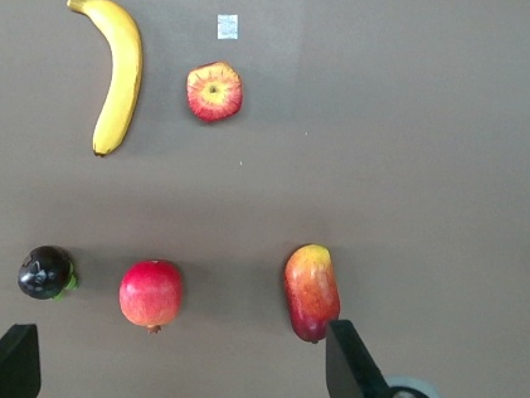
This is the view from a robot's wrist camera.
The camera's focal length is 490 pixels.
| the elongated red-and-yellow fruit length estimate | 11.8 centimeters. |
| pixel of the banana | (116, 74) |
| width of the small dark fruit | 6.7 centimeters. |
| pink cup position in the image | Not visible. |
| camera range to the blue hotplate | Not in the image. |
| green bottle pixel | Not found. |
